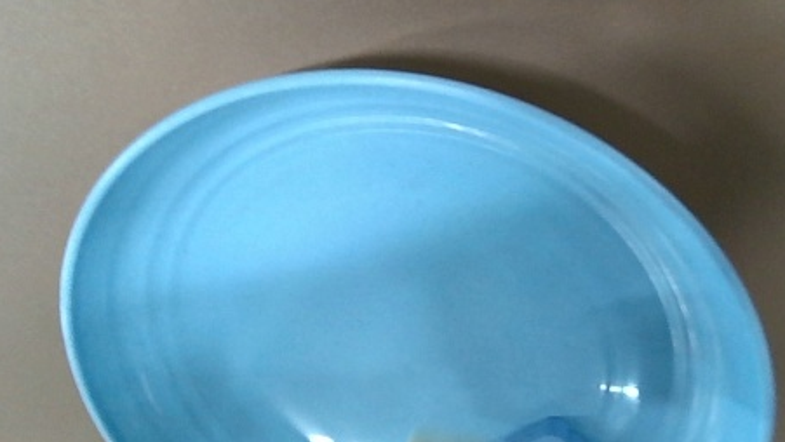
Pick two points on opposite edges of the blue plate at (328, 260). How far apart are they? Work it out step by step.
True size ≈ 18.0 cm
Edges: (61, 308), (754, 314)
Apparent size = √((754 - 61)² + (314 - 308)²) = 693 px
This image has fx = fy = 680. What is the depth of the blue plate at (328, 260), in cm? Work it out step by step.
Depth = focal length · true size / apparent size = 680 · 18.0 / 693 = 17.7 cm
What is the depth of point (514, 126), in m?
0.148
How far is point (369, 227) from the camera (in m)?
0.179
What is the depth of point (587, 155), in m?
0.146
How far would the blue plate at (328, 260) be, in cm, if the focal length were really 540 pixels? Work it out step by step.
Depth = focal length · true size / apparent size = 540 · 18.0 / 693 = 14.0 cm
